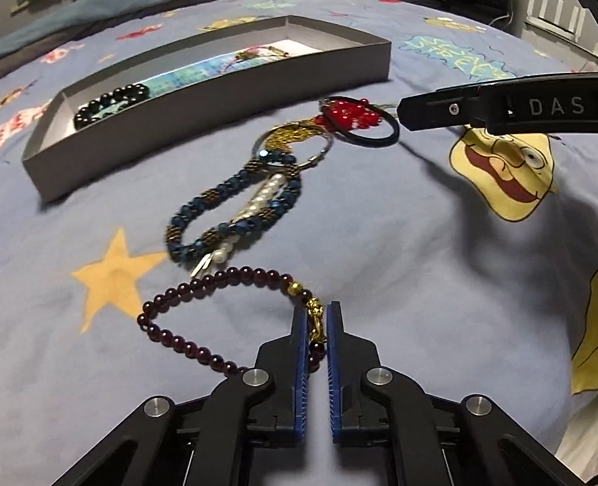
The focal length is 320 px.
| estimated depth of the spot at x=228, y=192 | 155 millimeters |
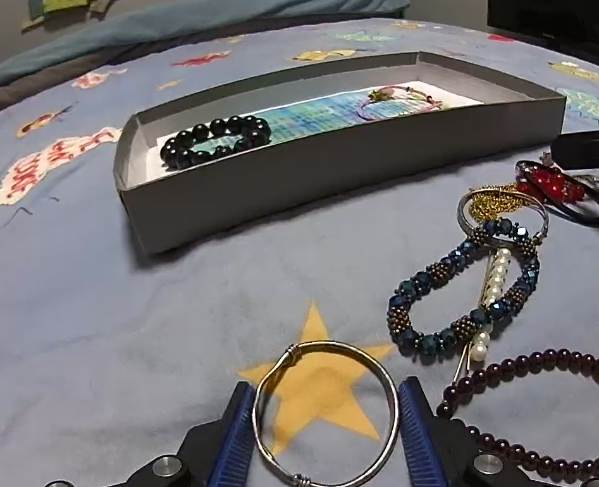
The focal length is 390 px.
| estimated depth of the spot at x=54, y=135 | 439 millimeters |
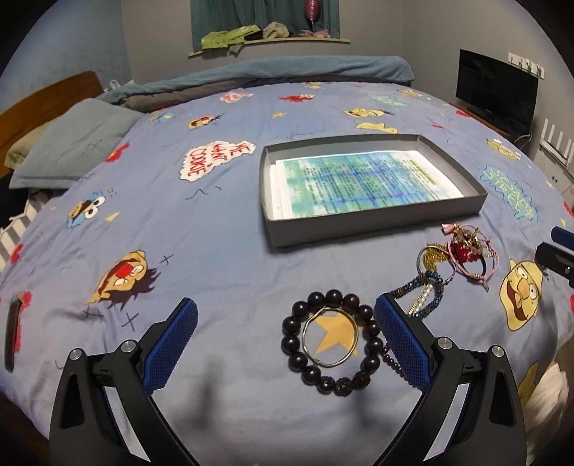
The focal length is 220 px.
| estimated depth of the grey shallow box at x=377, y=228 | 219 millimeters |
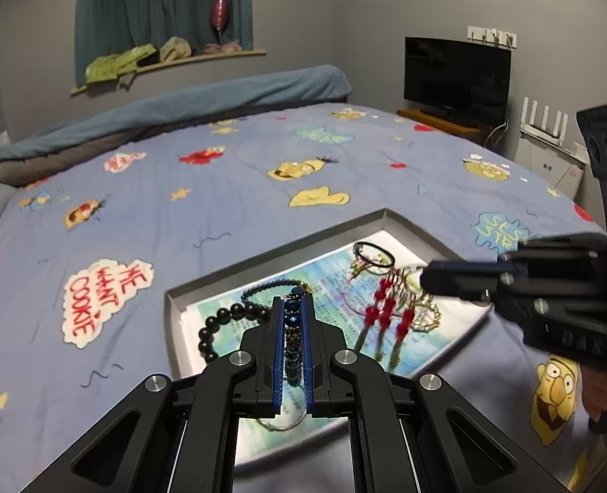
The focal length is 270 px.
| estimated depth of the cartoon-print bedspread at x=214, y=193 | 486 millimeters |
